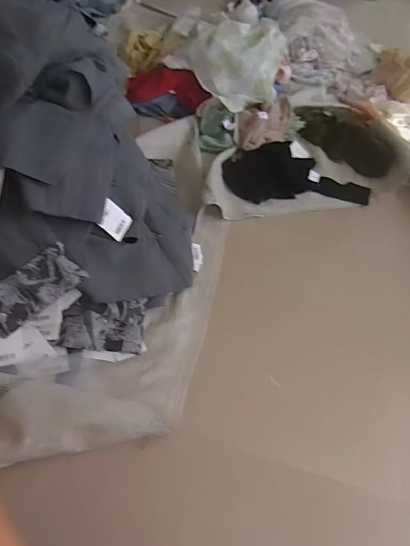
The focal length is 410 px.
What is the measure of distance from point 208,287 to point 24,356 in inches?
15.62

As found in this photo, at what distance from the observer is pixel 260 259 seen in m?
1.085

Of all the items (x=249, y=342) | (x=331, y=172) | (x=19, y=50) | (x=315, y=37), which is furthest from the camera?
(x=315, y=37)

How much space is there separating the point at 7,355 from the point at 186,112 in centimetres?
97.5

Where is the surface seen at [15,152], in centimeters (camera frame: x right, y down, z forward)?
(-29.9, -19.0, 64.7)

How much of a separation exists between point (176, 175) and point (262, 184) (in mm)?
247

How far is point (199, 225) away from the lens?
101.9 centimetres

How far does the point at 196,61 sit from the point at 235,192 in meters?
0.482

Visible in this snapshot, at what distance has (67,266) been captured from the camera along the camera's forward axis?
0.736 metres

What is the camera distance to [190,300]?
892 millimetres

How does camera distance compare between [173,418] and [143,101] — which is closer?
[173,418]

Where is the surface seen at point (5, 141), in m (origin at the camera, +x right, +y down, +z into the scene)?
(-0.311, -0.205, 0.640)

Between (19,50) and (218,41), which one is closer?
(19,50)

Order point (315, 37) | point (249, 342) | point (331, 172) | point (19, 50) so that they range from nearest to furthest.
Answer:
point (19, 50), point (249, 342), point (331, 172), point (315, 37)

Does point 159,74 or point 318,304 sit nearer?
point 318,304

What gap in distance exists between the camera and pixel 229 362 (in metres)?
0.994

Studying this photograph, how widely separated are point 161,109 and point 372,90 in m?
0.786

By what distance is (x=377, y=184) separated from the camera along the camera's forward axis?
1.214 m

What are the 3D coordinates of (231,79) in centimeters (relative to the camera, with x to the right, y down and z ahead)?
(8.3, -61.3, 129.4)

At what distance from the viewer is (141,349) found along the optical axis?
2.647 feet

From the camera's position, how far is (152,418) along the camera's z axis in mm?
688

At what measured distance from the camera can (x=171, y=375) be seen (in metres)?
0.784

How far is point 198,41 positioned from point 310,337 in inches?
39.09
